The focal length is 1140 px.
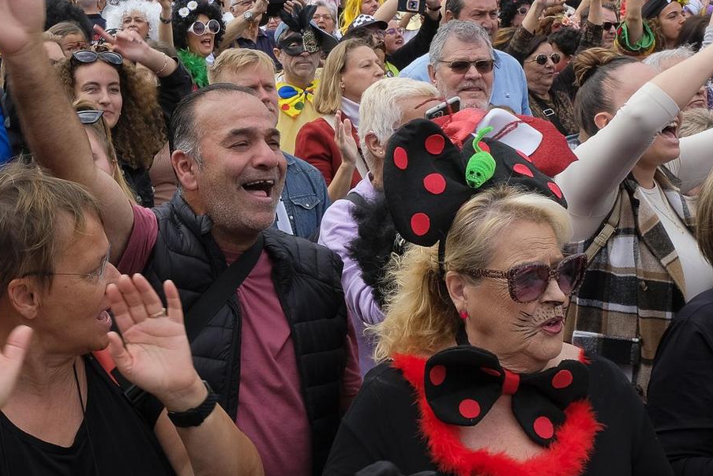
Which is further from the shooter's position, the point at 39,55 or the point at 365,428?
the point at 39,55

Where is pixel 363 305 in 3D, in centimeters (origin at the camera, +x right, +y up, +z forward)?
(2, -17, 301)

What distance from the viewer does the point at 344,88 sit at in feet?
16.9

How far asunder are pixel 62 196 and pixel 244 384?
71 centimetres

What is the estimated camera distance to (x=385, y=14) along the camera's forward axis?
7682mm

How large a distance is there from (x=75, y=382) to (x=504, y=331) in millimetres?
888

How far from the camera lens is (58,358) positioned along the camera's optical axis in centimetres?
227

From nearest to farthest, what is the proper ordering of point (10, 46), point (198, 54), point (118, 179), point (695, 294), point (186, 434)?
1. point (186, 434)
2. point (10, 46)
3. point (695, 294)
4. point (118, 179)
5. point (198, 54)

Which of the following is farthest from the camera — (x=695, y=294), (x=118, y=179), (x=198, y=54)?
(x=198, y=54)

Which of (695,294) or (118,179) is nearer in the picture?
(695,294)

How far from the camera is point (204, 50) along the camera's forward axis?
23.4ft

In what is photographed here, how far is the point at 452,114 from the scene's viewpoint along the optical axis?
3344 millimetres

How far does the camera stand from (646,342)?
3.27 metres

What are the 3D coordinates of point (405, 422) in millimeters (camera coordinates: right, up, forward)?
(92, -358, 2268)

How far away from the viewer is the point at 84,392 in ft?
7.71

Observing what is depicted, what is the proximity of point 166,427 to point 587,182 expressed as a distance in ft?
4.44

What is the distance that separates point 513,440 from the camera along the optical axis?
2.28m

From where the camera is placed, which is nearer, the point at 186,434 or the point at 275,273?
the point at 186,434

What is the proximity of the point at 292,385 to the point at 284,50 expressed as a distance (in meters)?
3.89

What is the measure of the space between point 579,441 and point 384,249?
91cm

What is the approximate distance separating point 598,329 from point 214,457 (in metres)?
1.42

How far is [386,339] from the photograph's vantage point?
251 centimetres

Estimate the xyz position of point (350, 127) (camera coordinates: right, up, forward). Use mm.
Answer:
(-27, 434, 4453)
